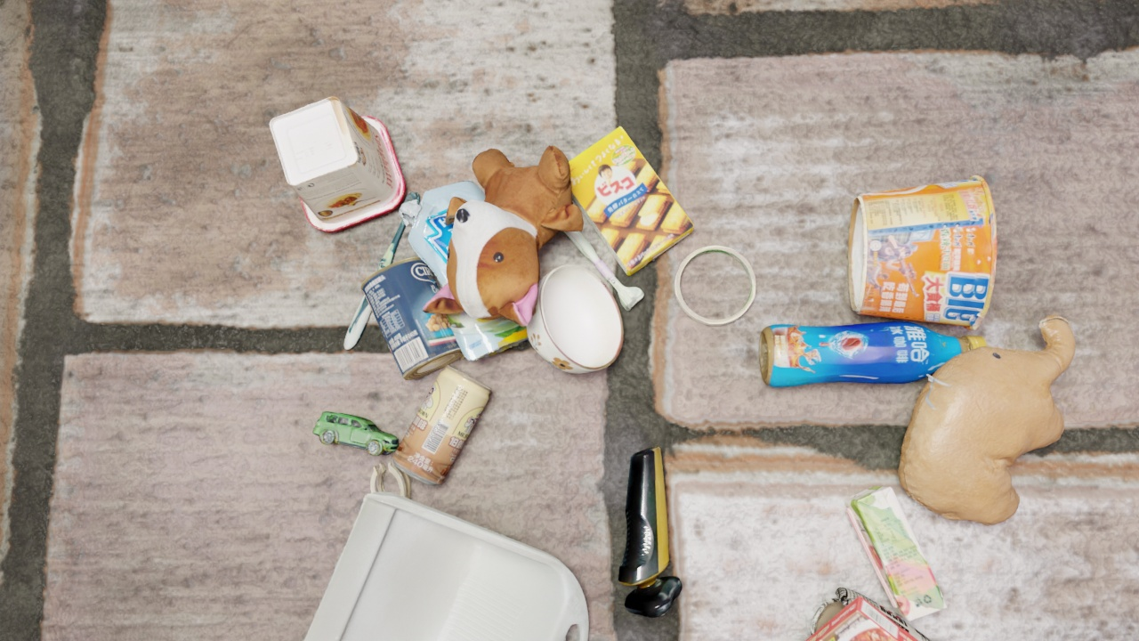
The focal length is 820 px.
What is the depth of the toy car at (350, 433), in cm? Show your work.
Edge pixels: (315, 424), (398, 443)
Physical size ≈ 9.1 cm
Size in pixels = √((398 - 315)² + (443 - 424)²) = 85 px
Distance from the camera = focal length × physical size / size in pixels = 820 × 9.1 / 85 = 87.8 cm
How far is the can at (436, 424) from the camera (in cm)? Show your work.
Edge pixels: (469, 376), (412, 477)
Physical size ≈ 12.0 cm
Size in pixels = √((469 - 412)² + (477 - 376)²) = 116 px
Distance from the camera = focal length × physical size / size in pixels = 820 × 12.0 / 116 = 84.8 cm
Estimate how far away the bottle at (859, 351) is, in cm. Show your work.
Edge pixels: (758, 353), (986, 346)
Physical size ≈ 23.1 cm
Size in pixels = √((986 - 758)² + (353 - 346)²) = 228 px
Distance from the camera = focal length × physical size / size in pixels = 820 × 23.1 / 228 = 83.1 cm
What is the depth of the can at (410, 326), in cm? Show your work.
Edge pixels: (389, 265), (438, 369)
Physical size ≈ 12.1 cm
Size in pixels = √((438 - 389)² + (369 - 265)²) = 115 px
Distance from the camera = focal length × physical size / size in pixels = 820 × 12.1 / 115 = 86.3 cm
